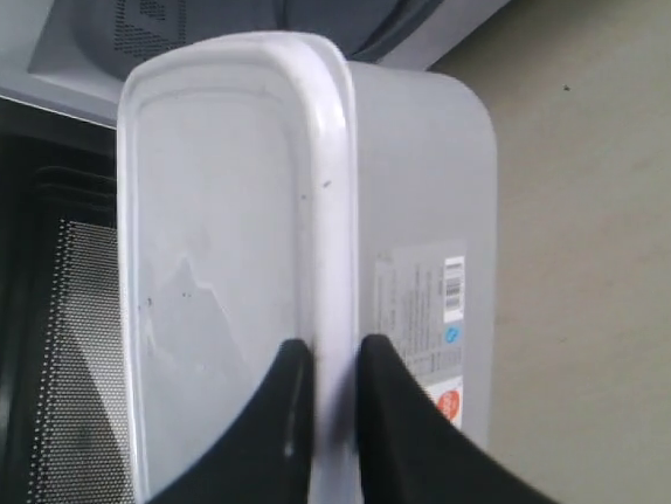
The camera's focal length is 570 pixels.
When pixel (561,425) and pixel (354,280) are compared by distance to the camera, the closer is pixel (354,280).
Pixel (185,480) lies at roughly 7.0 centimeters from the camera.
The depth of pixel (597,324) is 26.7 centimeters.
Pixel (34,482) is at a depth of 29.3 centimeters.
